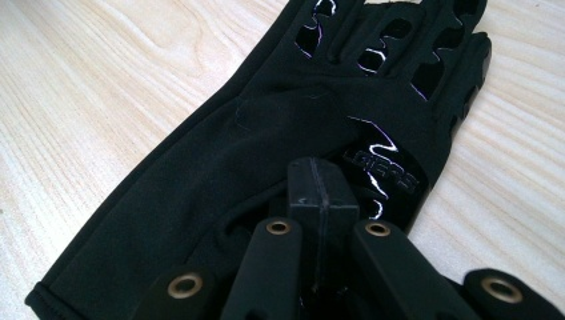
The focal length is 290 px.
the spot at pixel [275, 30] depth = 153 mm.
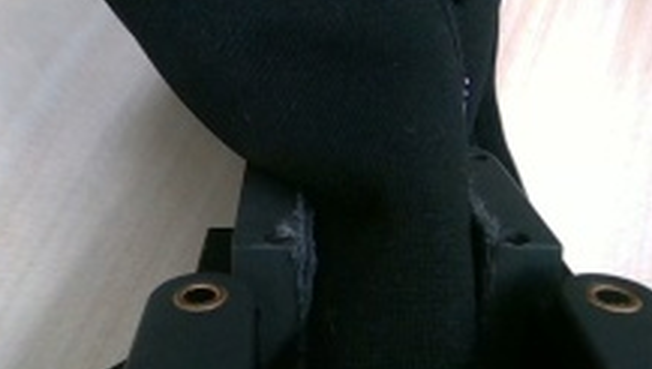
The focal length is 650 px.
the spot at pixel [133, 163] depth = 144 mm.
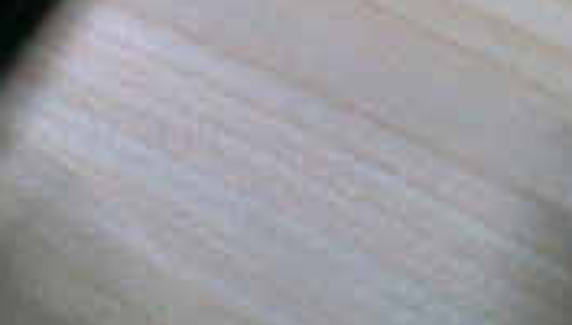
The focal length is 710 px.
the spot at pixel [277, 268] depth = 105 mm.
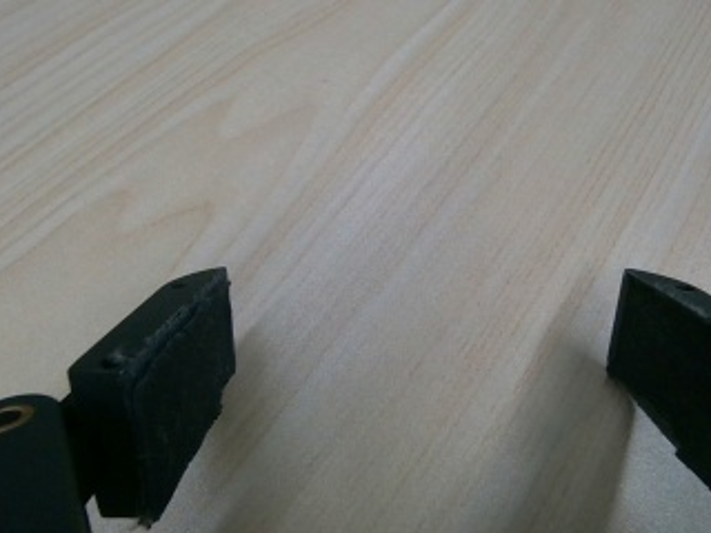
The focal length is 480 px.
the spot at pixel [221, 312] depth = 85 mm.
